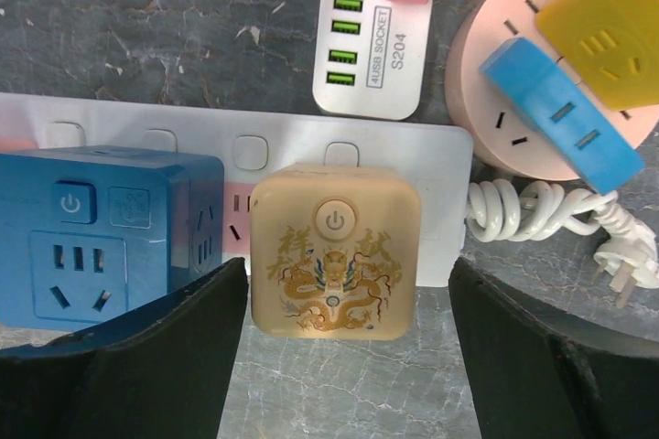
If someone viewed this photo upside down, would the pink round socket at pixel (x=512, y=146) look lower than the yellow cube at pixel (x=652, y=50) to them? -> No
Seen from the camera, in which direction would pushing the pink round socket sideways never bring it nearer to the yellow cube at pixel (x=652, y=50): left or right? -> Left
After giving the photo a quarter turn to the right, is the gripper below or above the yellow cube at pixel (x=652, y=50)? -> Above
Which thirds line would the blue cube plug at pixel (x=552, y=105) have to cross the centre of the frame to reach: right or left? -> Left
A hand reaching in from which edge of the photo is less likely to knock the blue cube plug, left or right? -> Left
